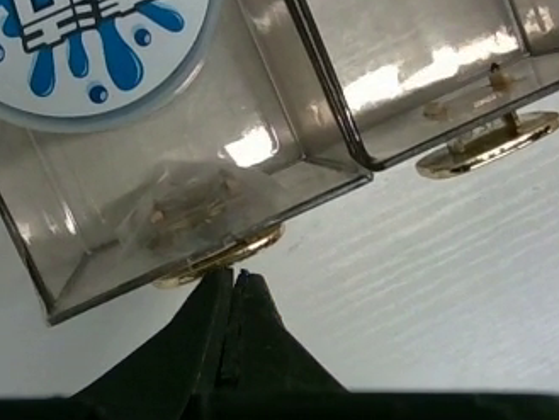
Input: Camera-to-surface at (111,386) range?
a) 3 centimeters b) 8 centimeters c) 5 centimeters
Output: b
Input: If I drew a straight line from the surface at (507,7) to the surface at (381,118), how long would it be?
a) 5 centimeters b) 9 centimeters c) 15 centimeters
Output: a
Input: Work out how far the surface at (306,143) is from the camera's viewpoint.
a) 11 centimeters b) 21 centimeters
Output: b
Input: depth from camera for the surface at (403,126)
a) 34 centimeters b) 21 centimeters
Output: b
